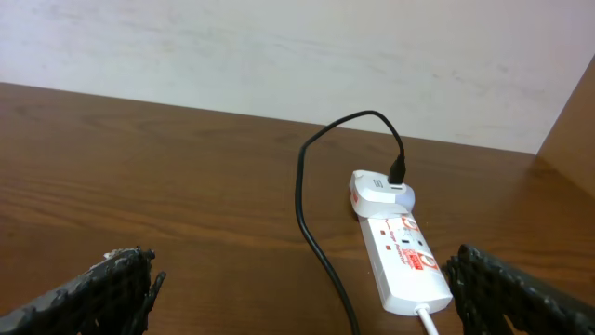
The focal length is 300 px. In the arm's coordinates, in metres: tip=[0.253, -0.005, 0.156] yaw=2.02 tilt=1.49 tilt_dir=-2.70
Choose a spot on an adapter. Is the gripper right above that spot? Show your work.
Adapter: pixel (376, 191)
Where the gripper would land: below the picture
Error right in the picture ≈ 0.102 m
Error up in the picture ≈ 0.216 m
Picture right, in the arm's axes = (cos(yaw), sin(yaw)) = (cos(2.02), sin(2.02)) = (-0.434, 0.901)
Picture up, in the arm's axes = (-sin(yaw), cos(yaw)) = (-0.901, -0.434)
Move = error right × picture right + error up × picture up = 0.102 × (-0.434, 0.901) + 0.216 × (-0.901, -0.434) = (-0.239, -0.002) m
Target = tip + move = (0.253, -0.005) + (-0.239, -0.002) = (0.014, -0.007) m
Length of the move = √((-0.239)² + (-0.002)²) = 0.239 m
Lined up (within 0.02 m)? 0.239 ≥ 0.02, so no
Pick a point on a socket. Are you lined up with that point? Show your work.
Socket: pixel (401, 261)
Where the gripper would land: below the picture
Error right in the picture ≈ 0.116 m
Error up in the picture ≈ 0.142 m
Picture right, in the arm's axes = (cos(yaw), sin(yaw)) = (cos(2.02), sin(2.02)) = (-0.434, 0.901)
Picture up, in the arm's axes = (-sin(yaw), cos(yaw)) = (-0.901, -0.434)
Move = error right × picture right + error up × picture up = 0.116 × (-0.434, 0.901) + 0.142 × (-0.901, -0.434) = (-0.178, 0.043) m
Target = tip + move = (0.253, -0.005) + (-0.178, 0.043) = (0.075, 0.038) m
Length of the move = √((-0.178)² + 0.043²) = 0.183 m
Lined up (within 0.02 m)? 0.183 ≥ 0.02, so no
